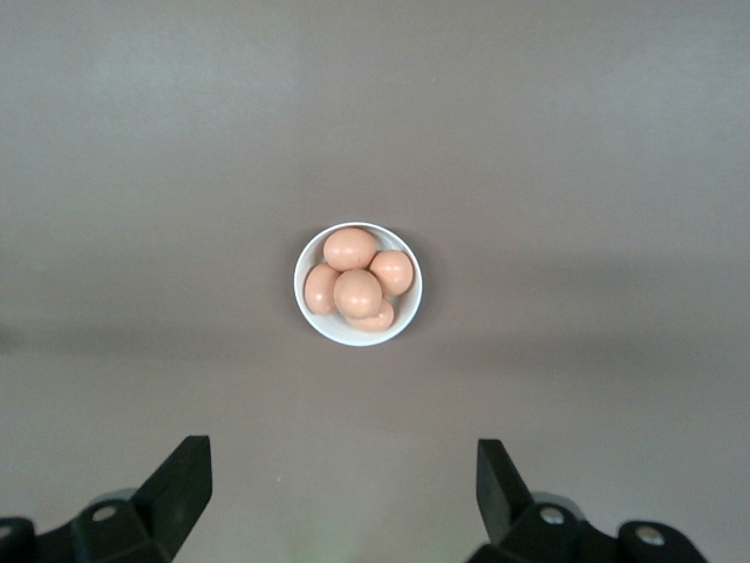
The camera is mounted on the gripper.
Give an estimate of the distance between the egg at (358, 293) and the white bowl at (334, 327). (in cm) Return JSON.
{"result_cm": 6.0}
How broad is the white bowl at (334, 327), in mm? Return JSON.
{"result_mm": 119}
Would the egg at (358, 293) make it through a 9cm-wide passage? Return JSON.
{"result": true}
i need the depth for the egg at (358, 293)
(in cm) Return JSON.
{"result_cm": 39.6}
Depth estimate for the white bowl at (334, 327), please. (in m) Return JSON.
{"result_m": 0.439}
